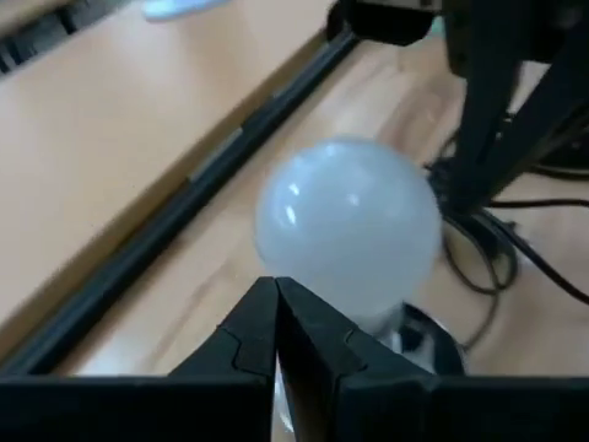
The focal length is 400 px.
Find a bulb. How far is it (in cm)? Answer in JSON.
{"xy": [349, 221], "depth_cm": 10.6}
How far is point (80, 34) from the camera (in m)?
0.996
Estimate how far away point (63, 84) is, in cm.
74.7
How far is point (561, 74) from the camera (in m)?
0.125
